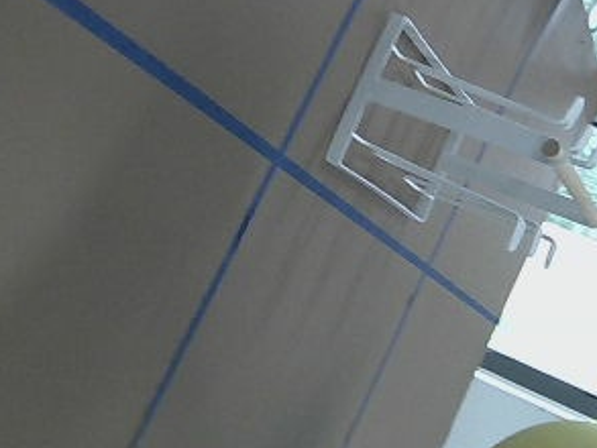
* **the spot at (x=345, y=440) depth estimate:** 39 in.
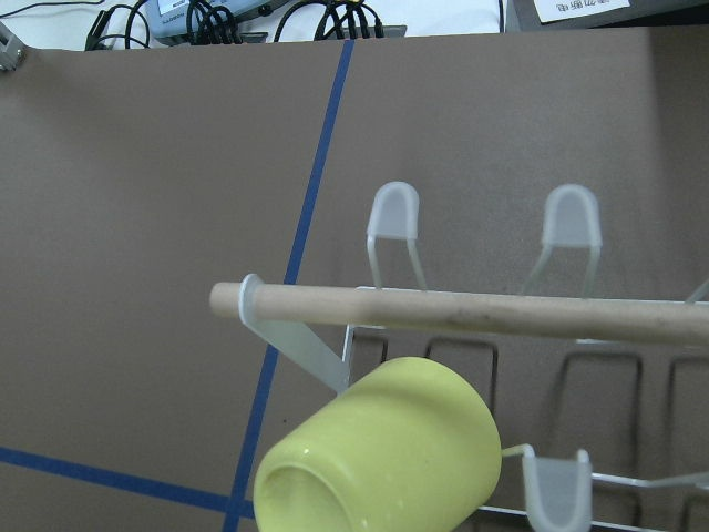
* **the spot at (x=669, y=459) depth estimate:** 11 in.
